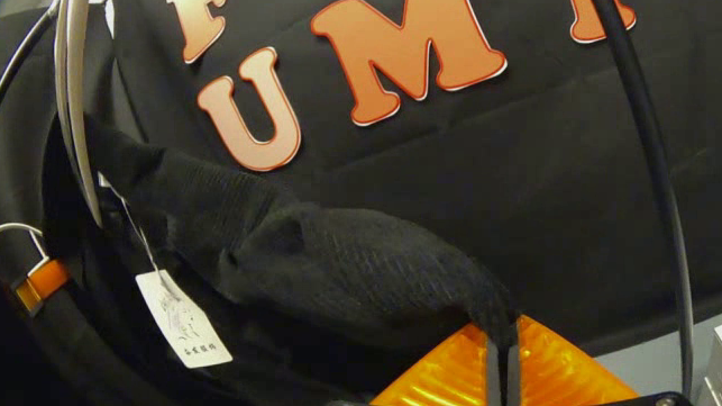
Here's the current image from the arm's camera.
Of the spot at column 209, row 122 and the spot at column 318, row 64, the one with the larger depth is the spot at column 209, row 122.
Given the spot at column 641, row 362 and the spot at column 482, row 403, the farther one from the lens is the spot at column 641, row 362.
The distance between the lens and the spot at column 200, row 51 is 36.9 inches.
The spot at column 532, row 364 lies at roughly 3.9 inches from the camera.
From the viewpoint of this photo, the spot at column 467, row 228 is 34.2 inches away.
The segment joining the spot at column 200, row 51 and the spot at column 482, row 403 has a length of 45.5 inches.
